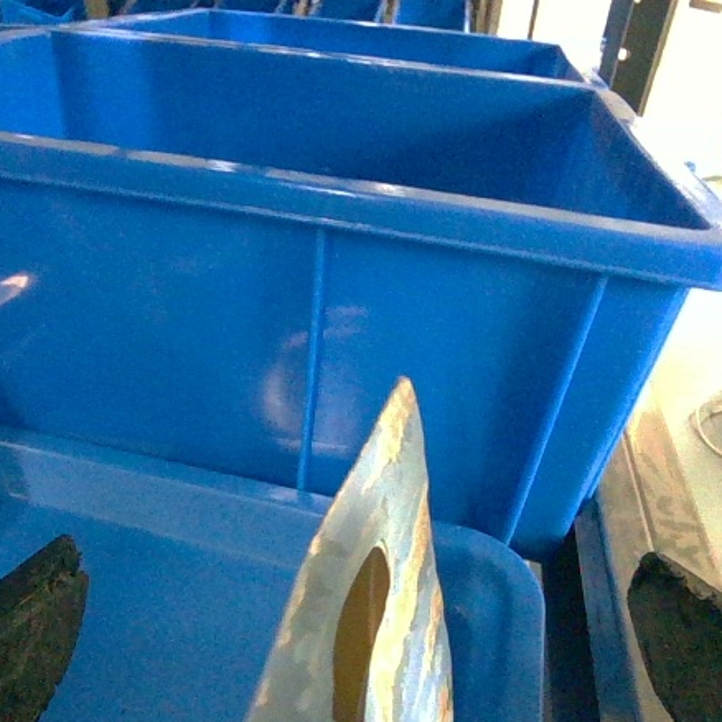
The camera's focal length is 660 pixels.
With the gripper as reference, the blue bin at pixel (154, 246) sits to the left.
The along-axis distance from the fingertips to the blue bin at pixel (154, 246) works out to 17.1 cm.
